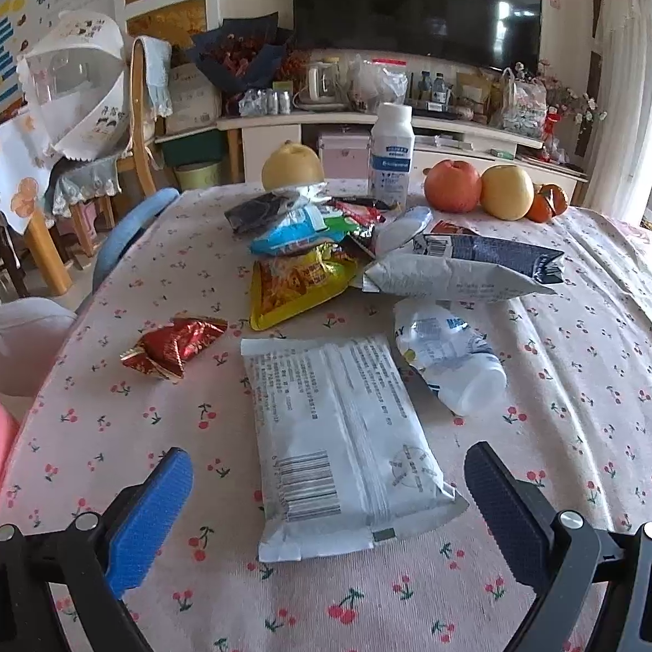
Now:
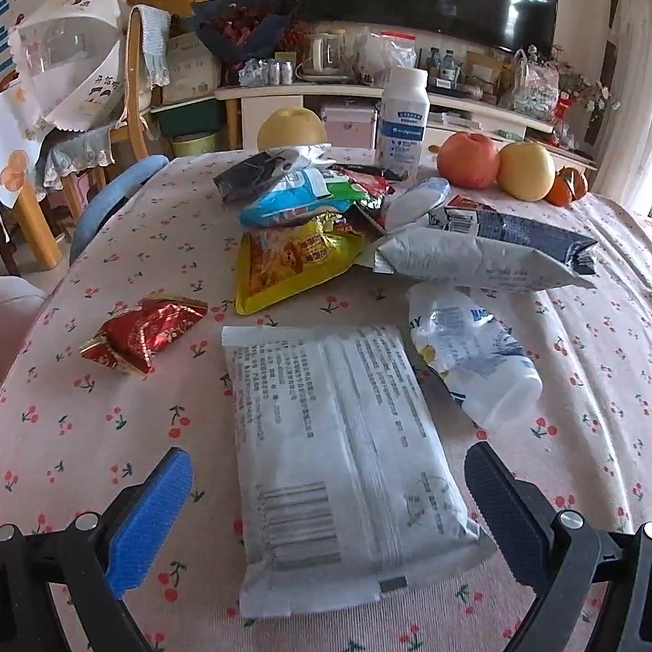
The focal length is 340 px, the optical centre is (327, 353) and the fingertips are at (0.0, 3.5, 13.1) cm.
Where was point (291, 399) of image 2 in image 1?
[299, 392]
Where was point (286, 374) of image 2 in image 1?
[295, 374]
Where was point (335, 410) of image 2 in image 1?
[334, 399]
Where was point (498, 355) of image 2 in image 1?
[468, 354]
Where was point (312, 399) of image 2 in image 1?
[315, 392]
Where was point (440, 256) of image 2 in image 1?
[416, 276]
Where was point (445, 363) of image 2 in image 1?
[424, 362]
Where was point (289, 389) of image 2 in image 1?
[297, 385]
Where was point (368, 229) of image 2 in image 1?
[361, 256]
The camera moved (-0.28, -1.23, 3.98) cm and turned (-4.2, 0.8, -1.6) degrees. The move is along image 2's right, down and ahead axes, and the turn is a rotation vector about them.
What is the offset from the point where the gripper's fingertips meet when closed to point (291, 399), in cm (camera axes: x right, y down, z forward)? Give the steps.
Match in image 1: (299, 392)
Lens distortion: small
Corrected for the turn = (299, 392) rotated by (4.2, -0.8, 1.6) degrees = (294, 366)
Shift in y = 366 - 399 = -33 px
Pixels from centre = 366 - 353 = 13 px
Depth = (focal length * move down - pixels from centre * move ahead) / shift = (340 * (-1.23) - 13 * 3.98) / (-33) = (-418.2 - 51.74) / (-33) = -469.94 / (-33) = 14.2 cm
Right of the camera = (x - centre x) * depth / focal length = (291 - 327) * 14.2 / 340 = -1.5 cm
Down from the camera = (y - centre y) * depth / focal length = (399 - 353) * 14.2 / 340 = 1.9 cm
From the fingertips = (right, down, depth) - fingertips = (-1.5, 1.9, 14.2) - (0.0, 3.5, 13.1) = (-1.5, -1.6, 1.1) cm
Between the fingers? no
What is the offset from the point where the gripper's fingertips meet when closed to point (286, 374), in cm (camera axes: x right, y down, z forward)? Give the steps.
Match in image 1: (295, 374)
Lens distortion: small
Corrected for the turn = (295, 374) rotated by (4.2, -0.8, 1.6) degrees = (290, 348)
Shift in y = 348 - 374 = -26 px
Pixels from centre = 348 - 353 = -5 px
Depth = (focal length * move down - pixels from centre * move ahead) / shift = (340 * (-1.23) - (-5) * 3.98) / (-26) = (-418.2 - (-19.9)) / (-26) = -398.3 / (-26) = 15.3 cm
Right of the camera = (x - centre x) * depth / focal length = (286 - 327) * 15.3 / 340 = -1.8 cm
Down from the camera = (y - centre y) * depth / focal length = (374 - 353) * 15.3 / 340 = 0.9 cm
From the fingertips = (right, down, depth) - fingertips = (-1.8, 0.9, 15.3) - (0.0, 3.5, 13.1) = (-1.8, -2.6, 2.2) cm
Between the fingers? no
